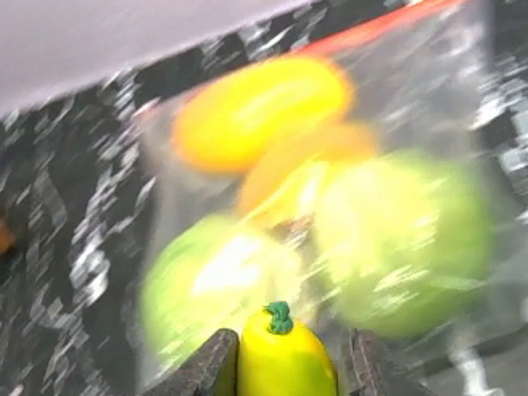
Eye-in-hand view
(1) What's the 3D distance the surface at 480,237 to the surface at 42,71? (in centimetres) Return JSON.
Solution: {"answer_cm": 40.9}
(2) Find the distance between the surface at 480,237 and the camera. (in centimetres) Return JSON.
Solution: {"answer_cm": 30.2}
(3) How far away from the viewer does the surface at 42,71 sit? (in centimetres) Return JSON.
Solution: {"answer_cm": 56.3}
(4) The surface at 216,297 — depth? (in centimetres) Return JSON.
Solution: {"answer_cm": 31.6}
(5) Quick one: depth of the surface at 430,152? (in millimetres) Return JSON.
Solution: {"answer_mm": 407}
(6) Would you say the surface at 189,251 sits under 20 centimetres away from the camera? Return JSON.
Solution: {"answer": false}
